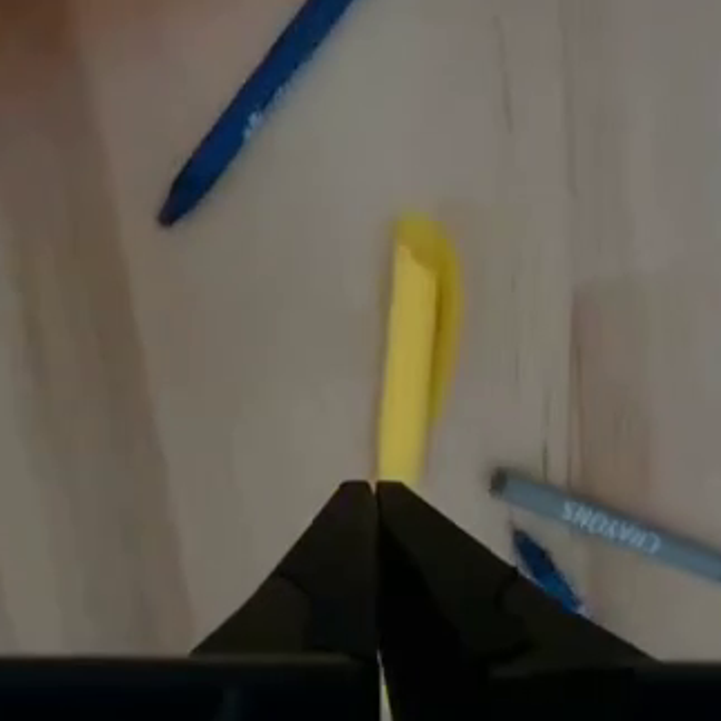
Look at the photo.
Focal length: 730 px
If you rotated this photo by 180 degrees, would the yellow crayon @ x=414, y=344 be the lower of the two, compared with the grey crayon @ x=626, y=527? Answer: Yes.
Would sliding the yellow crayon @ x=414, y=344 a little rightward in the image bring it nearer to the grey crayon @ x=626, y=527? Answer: Yes.
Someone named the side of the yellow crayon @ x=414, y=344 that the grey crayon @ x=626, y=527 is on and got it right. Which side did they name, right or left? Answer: Right.
